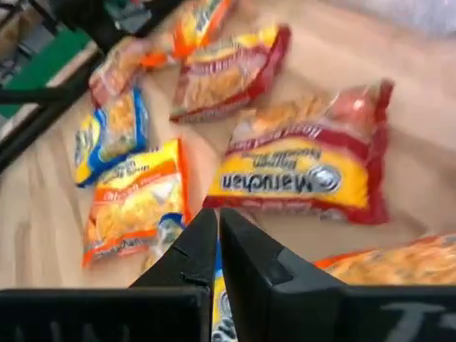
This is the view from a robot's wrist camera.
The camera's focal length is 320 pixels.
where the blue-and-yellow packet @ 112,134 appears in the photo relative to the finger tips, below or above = above
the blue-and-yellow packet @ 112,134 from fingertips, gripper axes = left 0.110 m, down 0.037 m, forward 0.288 m
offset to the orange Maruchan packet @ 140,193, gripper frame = left 0.063 m, down 0.075 m, forward 0.194 m
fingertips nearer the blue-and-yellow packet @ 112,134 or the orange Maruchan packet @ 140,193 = the orange Maruchan packet
